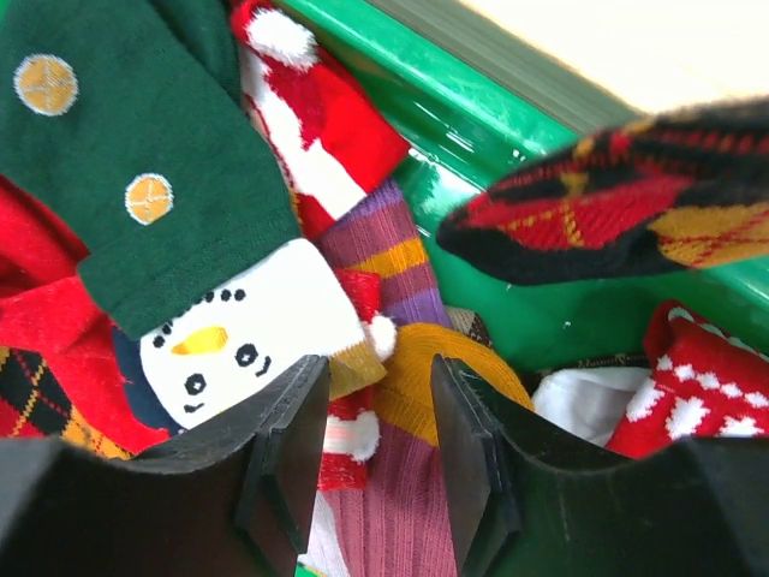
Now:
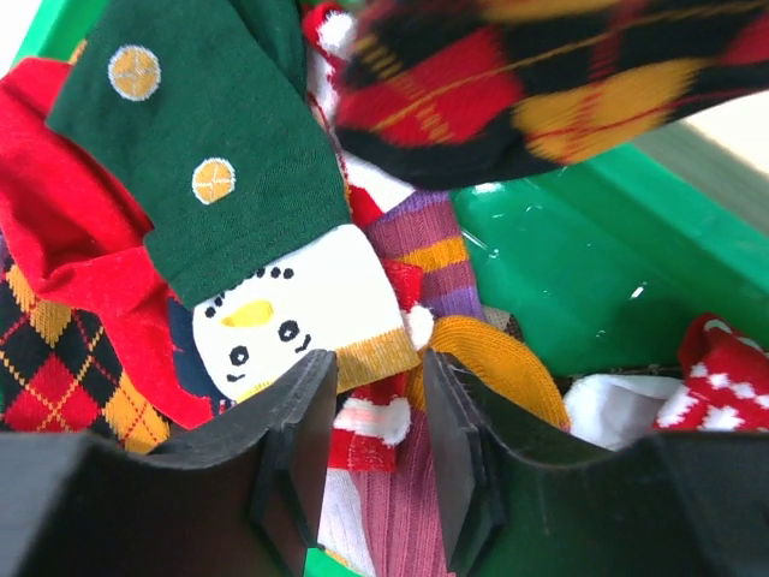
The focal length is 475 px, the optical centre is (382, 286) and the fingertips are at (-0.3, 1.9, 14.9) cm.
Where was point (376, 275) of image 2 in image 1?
[332, 289]
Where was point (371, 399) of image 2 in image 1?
[338, 415]
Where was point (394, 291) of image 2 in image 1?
[353, 303]
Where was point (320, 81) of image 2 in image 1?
[256, 81]
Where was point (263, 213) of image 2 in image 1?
[206, 232]
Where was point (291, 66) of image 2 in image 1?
[222, 69]
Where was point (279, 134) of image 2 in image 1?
[215, 144]
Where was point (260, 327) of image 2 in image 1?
[215, 353]
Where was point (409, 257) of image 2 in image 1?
[366, 264]
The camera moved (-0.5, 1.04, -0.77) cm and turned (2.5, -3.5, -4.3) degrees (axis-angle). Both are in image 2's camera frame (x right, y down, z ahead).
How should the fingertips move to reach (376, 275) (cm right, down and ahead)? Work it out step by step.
Match in image 1: (332, 289)
Lens distortion: small
Without the rotation = (332, 289) rotated by (-2.5, 3.5, 4.3) degrees = (360, 307)
Disparity in y = 307 - 275 = 32 px
Pixels from centre = 307 - 286 = 21 px
Depth = (focal length · move down - pixels from centre · move ahead) / disparity = (475 · 1.04 - 21 · (-0.77)) / 32 = (494 - (-16.17)) / 32 = 510.17 / 32 = 15.9 cm
Right of the camera = (x - centre x) · depth / focal length = (376 - 382) · 15.9 / 475 = -0.2 cm
Down from the camera = (y - centre y) · depth / focal length = (275 - 286) · 15.9 / 475 = -0.4 cm
Offset = (right, down, depth) - fingertips = (-0.2, -0.4, 15.9) - (-0.3, 1.9, 14.9) = (0.1, -2.3, 1.0) cm
If I closed now, would that point be between the fingertips? no
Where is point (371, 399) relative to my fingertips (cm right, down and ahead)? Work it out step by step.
Match in image 1: (338, 415)
Lens distortion: small
Without the rotation = (338, 415) rotated by (-2.5, 3.5, 4.3) degrees = (356, 434)
Disparity in y = 434 - 399 = 35 px
Pixels from centre = 434 - 286 = 148 px
Depth = (focal length · move down - pixels from centre · move ahead) / disparity = (475 · 1.04 - 148 · (-0.77)) / 35 = (494 - (-113.96)) / 35 = 607.96 / 35 = 17.4 cm
Right of the camera = (x - centre x) · depth / focal length = (371 - 382) · 17.4 / 475 = -0.4 cm
Down from the camera = (y - centre y) · depth / focal length = (399 - 286) · 17.4 / 475 = 4.1 cm
Offset = (right, down, depth) - fingertips = (-0.4, 4.1, 17.4) - (-0.3, 1.9, 14.9) = (-0.1, 2.2, 2.5) cm
If I closed now, would that point be between the fingertips? no
